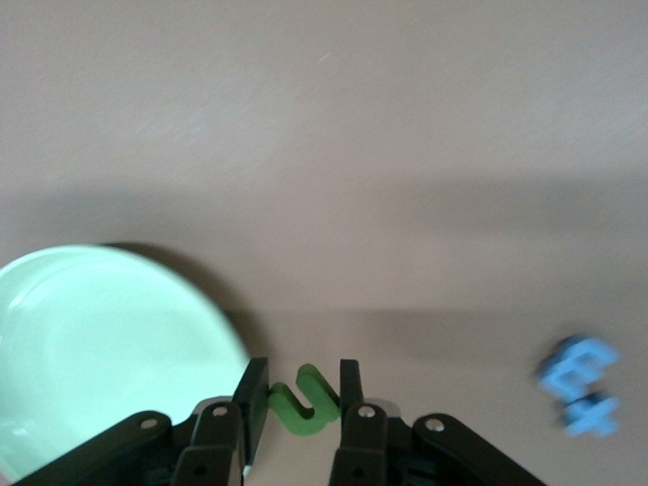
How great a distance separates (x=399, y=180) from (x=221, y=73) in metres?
0.117

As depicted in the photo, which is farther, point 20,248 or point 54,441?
point 54,441

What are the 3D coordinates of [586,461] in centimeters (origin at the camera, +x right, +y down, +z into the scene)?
(16.3, 13.5, 24.5)

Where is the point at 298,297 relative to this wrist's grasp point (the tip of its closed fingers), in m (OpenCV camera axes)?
(-0.008, -0.032, 0.077)

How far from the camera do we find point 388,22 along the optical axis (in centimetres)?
20.4

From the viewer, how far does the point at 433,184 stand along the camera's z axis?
0.718ft

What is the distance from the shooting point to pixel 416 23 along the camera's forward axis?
202 millimetres

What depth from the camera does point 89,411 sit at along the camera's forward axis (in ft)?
0.896

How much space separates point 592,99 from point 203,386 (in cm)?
28.2

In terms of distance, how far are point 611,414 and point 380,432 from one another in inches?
8.31

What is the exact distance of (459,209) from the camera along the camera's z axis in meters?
0.220

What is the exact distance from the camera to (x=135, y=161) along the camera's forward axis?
0.235 metres

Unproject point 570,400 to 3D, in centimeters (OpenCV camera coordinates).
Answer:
(14.5, 9.1, 23.2)

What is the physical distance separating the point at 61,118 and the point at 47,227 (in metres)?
0.070

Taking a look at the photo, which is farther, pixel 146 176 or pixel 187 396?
pixel 187 396

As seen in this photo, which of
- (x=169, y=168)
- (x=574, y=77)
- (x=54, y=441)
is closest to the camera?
(x=574, y=77)

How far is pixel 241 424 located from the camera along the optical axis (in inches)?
4.50

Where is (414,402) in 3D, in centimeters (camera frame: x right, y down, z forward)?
(5.6, 9.9, 24.9)

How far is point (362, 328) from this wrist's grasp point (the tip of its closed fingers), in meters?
0.085

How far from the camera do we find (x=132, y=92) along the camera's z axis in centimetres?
22.6

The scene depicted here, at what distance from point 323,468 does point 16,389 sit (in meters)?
0.221

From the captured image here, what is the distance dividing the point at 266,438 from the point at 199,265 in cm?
12.6

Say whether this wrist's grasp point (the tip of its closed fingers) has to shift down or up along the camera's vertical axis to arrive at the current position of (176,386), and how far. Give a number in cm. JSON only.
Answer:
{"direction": "down", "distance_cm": 3.0}

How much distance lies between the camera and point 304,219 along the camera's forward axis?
23.1 cm

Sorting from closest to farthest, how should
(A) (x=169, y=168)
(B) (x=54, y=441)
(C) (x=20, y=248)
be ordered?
(A) (x=169, y=168)
(C) (x=20, y=248)
(B) (x=54, y=441)

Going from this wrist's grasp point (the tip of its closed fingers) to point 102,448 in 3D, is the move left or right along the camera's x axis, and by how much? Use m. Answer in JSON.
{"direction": "left", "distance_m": 0.047}
